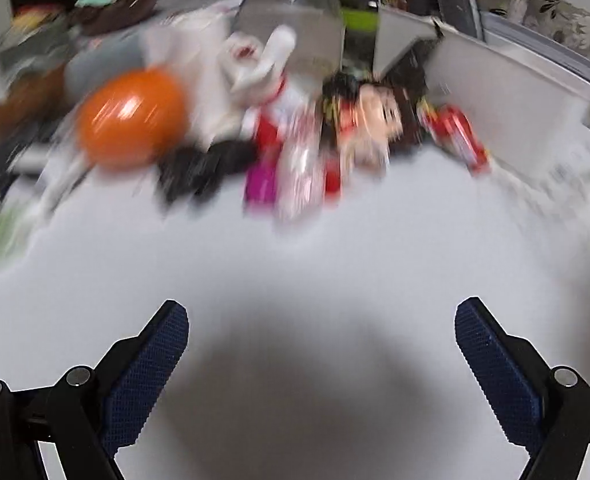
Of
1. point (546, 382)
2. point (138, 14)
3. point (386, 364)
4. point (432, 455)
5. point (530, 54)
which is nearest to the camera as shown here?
point (546, 382)

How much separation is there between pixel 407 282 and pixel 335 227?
69mm

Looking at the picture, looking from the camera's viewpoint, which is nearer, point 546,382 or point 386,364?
point 546,382

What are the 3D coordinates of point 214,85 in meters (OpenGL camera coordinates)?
(-0.073, 0.133, -0.281)

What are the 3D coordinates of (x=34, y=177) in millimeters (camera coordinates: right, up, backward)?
(-267, 55, -282)

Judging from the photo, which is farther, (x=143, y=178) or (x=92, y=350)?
(x=143, y=178)

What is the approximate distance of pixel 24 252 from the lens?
0.247 m

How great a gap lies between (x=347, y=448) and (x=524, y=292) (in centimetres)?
16.7

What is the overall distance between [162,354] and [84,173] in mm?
275

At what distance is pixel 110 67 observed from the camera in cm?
31.0

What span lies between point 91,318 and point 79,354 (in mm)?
29

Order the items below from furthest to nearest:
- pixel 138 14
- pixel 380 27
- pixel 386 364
pixel 138 14
pixel 380 27
pixel 386 364

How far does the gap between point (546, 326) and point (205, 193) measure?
0.279 meters

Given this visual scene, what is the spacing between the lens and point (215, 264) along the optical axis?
0.244 meters

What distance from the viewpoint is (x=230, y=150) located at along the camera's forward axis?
276 mm

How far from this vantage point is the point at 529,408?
0.060m

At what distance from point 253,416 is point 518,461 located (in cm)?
15.8

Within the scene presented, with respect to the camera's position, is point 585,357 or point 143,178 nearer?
point 585,357

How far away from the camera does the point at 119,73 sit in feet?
1.019

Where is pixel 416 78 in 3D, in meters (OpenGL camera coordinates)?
(0.116, 0.155, -0.301)

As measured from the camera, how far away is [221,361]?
0.654ft

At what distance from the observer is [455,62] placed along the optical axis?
0.266 meters

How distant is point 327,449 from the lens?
6.51 inches
